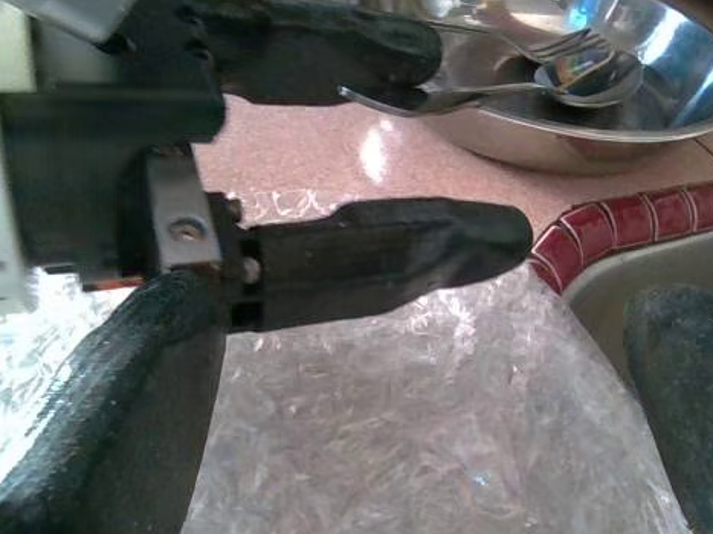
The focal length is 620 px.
1. How far from the camera would you say the spot at (292, 78) is (inches)? Answer in a sentence.
Its depth is about 6.5 inches.
2. which of the spot at (185, 197) and the spot at (272, 197) does the camera see from farther away
Answer in a sentence.
That's the spot at (272, 197).
3. What's the distance from my viewpoint to the spot at (414, 525) (inches)? Answer in a sentence.
It's 4.5 inches away.
4. The spot at (571, 81) further away than the spot at (460, 502)? (yes/no)
Yes
5. Between the spot at (292, 78) and the spot at (414, 525), how far is it (inches)? Tell me briefly.
approx 4.5 inches
6. So how far is the spot at (571, 81) from the spot at (272, 197) (inches)? Answer in a sentence.
I get 6.0 inches.
7. What depth does the camera see the spot at (58, 104) at (inches)? Answer in a sentence.
That's 4.1 inches.
8. Estimate the distance that separates the spot at (185, 197) and the spot at (460, 502). In inches, please. Answer in a sentence.
I get 3.0 inches.
